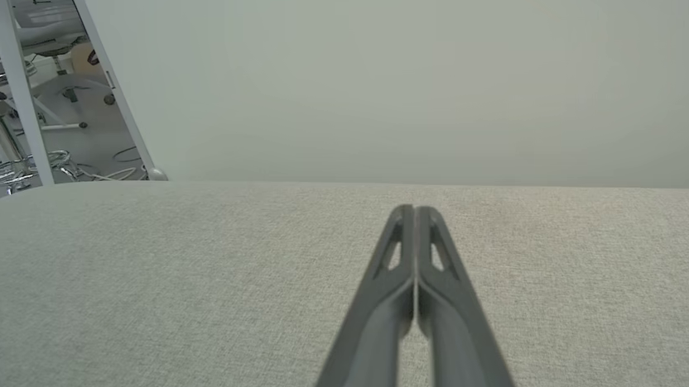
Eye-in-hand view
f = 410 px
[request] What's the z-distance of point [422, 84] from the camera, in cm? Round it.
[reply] 60
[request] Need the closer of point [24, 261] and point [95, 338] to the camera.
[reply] point [95, 338]
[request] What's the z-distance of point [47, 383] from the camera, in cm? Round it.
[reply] 29
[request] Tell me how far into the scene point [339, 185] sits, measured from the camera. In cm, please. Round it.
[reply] 49
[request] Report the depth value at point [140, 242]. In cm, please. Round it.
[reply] 42
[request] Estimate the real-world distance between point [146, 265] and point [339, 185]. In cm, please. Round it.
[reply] 21
